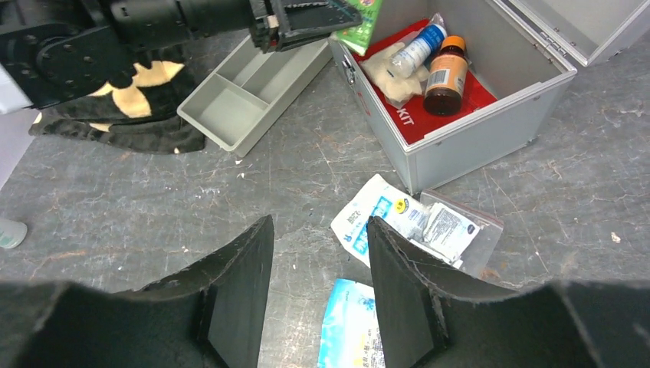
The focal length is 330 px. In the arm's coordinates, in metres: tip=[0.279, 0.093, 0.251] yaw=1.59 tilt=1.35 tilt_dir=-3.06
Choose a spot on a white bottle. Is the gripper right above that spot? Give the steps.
White bottle: pixel (407, 60)
Going straight down, the gripper lands at: (383, 295)
Error right in the picture ≈ 0.057 m
Error up in the picture ≈ 0.262 m
Picture right, in the arm's axes = (cos(yaw), sin(yaw)) = (cos(1.59), sin(1.59)) = (-0.019, 1.000)
Picture up, in the arm's axes = (-sin(yaw), cos(yaw)) = (-1.000, -0.019)
Move = error right × picture right + error up × picture up = 0.057 × (-0.019, 1.000) + 0.262 × (-1.000, -0.019) = (-0.263, 0.052) m
New position = tip + move = (0.279, 0.093) + (-0.263, 0.052) = (0.016, 0.145) m
Distance to move = √((-0.263)² + 0.052²) = 0.268 m
Lined up (within 0.02 m)? 0.268 ≥ 0.02, so no
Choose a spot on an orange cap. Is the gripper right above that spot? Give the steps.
Orange cap: pixel (454, 40)
Going straight down, the gripper lands at: (383, 295)
Error right in the picture ≈ 0.119 m
Error up in the picture ≈ 0.295 m
Picture right, in the arm's axes = (cos(yaw), sin(yaw)) = (cos(1.59), sin(1.59)) = (-0.019, 1.000)
Picture up, in the arm's axes = (-sin(yaw), cos(yaw)) = (-1.000, -0.019)
Move = error right × picture right + error up × picture up = 0.119 × (-0.019, 1.000) + 0.295 × (-1.000, -0.019) = (-0.297, 0.113) m
New position = tip + move = (0.279, 0.093) + (-0.297, 0.113) = (-0.018, 0.206) m
Distance to move = √((-0.297)² + 0.113²) = 0.318 m
Lined up (within 0.02 m)? 0.318 ≥ 0.02, so no
